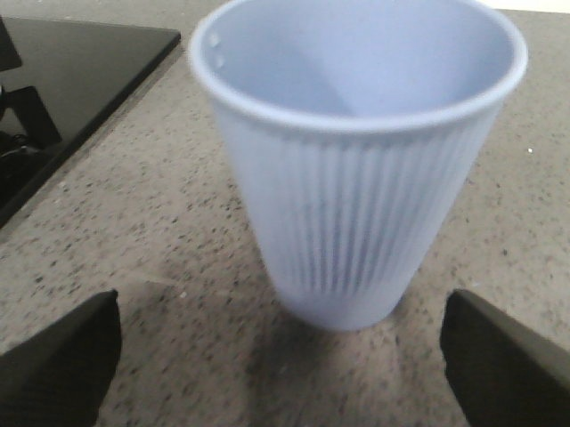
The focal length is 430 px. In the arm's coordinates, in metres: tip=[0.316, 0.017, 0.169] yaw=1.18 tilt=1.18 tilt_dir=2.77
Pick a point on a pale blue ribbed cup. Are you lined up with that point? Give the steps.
Pale blue ribbed cup: at (357, 108)
Where the gripper would land if lowered straight down: (300, 400)
Gap right in the picture ≈ 0.028 m
Gap up in the picture ≈ 0.079 m
Picture right, in the arm's axes = (cos(yaw), sin(yaw)) = (cos(1.18), sin(1.18)) = (0.381, 0.925)
Picture up, in the arm's axes = (-sin(yaw), cos(yaw)) = (-0.925, 0.381)
Move = gap right × picture right + gap up × picture up = 0.028 × (0.381, 0.925) + 0.079 × (-0.925, 0.381) = (-0.062, 0.056) m
Goal = tip + move = (0.316, 0.017) + (-0.062, 0.056) = (0.254, 0.073) m
Length of the move = √((-0.062)² + 0.056²) = 0.084 m
Lined up (within 0.02 m)? 0.084 ≥ 0.02, so no
